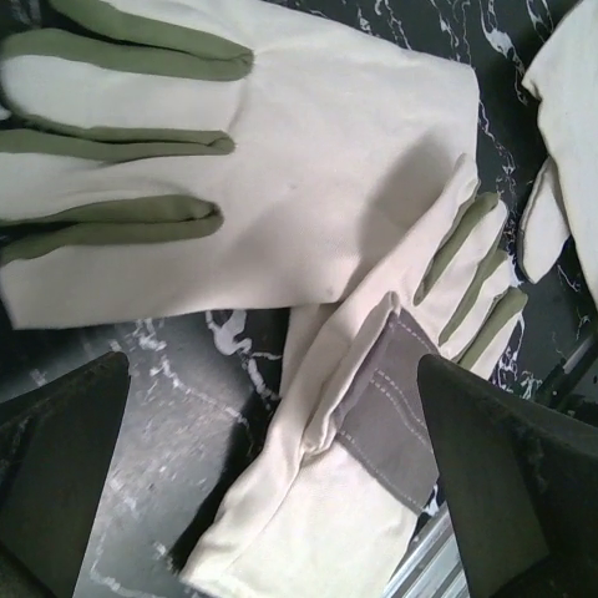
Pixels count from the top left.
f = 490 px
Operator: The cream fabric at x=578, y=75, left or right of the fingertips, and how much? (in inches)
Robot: 8.2 in to the right, more or less.
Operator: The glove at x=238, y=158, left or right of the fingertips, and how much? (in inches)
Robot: 0.6 in to the left, more or less.
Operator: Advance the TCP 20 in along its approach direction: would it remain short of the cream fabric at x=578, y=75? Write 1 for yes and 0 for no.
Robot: 0
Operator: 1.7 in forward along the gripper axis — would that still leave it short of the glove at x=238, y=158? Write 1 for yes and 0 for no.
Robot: 1
